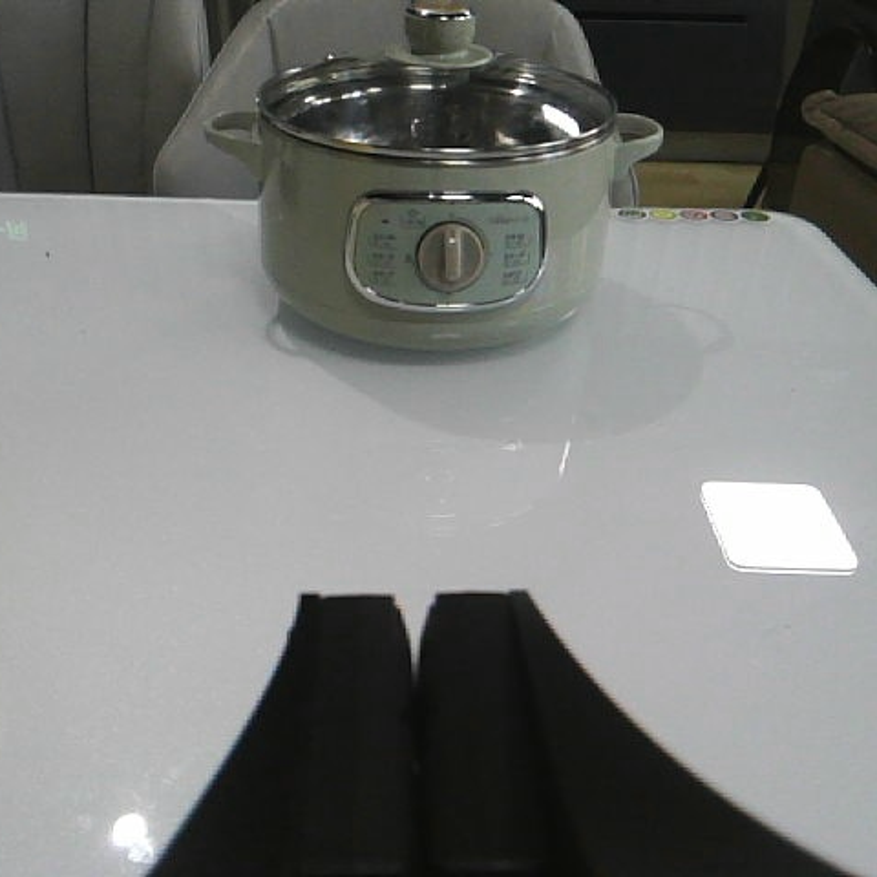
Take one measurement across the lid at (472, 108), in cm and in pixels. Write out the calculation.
Real size: about 23.3 cm
Edges: (262, 113), (615, 105)
Apparent size = sqrt((615 - 262)^2 + (113 - 105)^2) = 353 px
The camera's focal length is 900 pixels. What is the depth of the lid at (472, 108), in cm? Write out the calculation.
Distance = focal length * real size / apparent size = 900 * 23.3 / 353 = 59.4 cm
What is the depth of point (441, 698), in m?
0.099
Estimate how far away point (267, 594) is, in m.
0.420
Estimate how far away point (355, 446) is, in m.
0.521
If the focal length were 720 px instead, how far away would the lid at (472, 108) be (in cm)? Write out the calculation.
Distance = focal length * real size / apparent size = 720 * 23.3 / 353 = 47.5 cm
